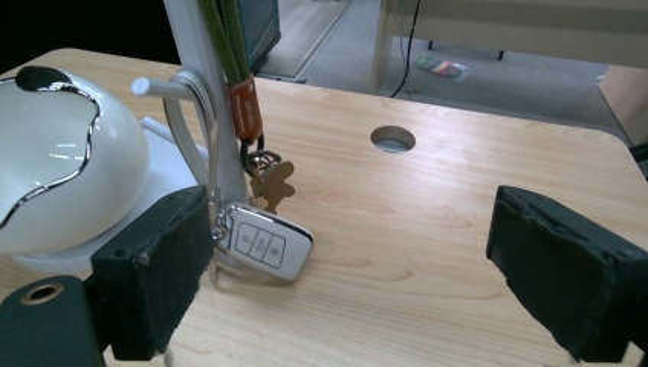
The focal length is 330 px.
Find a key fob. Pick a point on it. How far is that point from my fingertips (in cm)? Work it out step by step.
Where the fingertips would meet: pixel (349, 202), depth ≈ 11.2 cm
Key fob: pixel (263, 240), depth ≈ 22.7 cm
Forward = object depth − fingertip depth = 22.7 − 11.2 = 11.5 cm
Right of the fingertips ≈ -5.0 cm
Down from the fingertips ≈ 3.3 cm
Distance = √(forward² + right² + down²) = √(11.5² + (-5.0)² + 3.3²) = 13.0 cm
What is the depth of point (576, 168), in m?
0.34
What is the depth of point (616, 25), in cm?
113.5
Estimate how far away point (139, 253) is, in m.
0.06
